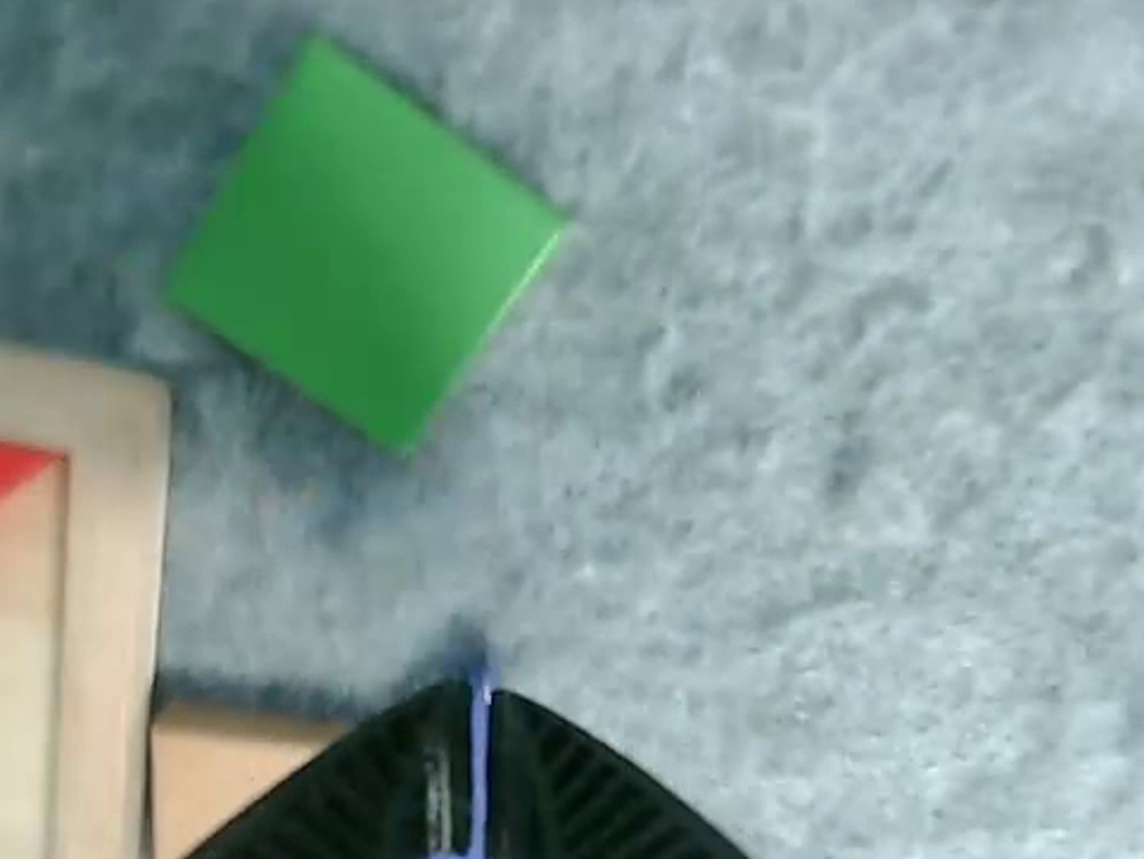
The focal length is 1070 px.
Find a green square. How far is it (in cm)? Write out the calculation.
Location: (359, 252)
Opposite edges: (236, 163), (485, 332)
Size in the image = sqrt((485 - 236)^2 + (332 - 163)^2) = 301 px
Actual size ≈ 3.4 cm
Depth = focal length * actual size / size in the image = 1070 * 3.4 / 301 = 12.1 cm
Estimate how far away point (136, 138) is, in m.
0.130
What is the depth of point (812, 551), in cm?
14.6
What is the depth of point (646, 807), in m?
0.105
